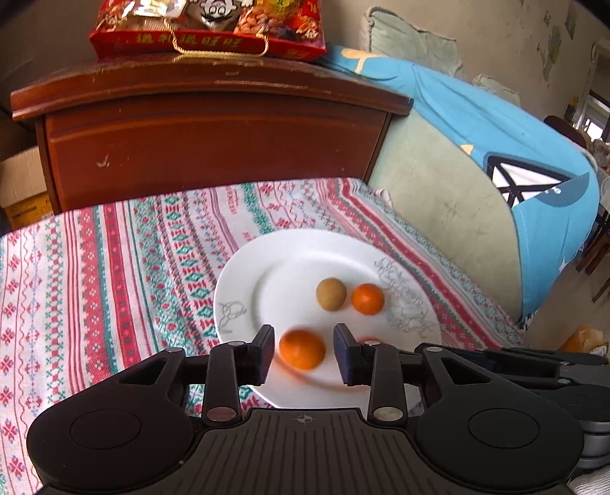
distance the dark wooden cabinet @ [214, 129] to the brown round fruit @ [330, 294]:
205 millimetres
depth at the blue cover @ [495, 152]:
268 millimetres
camera range to the blurred orange @ [302, 350]:
188 millimetres
shallower of the dark wooden cabinet @ [214, 129] and point [434, 201]:
the dark wooden cabinet @ [214, 129]
measured depth of point [158, 161]:
256 millimetres
camera depth of the small orange @ [368, 299]:
238 millimetres
point [477, 102] z-depth:
267 millimetres
the striped tablecloth @ [95, 266] ↔ the white plate @ [236, 289] distance:
142 millimetres
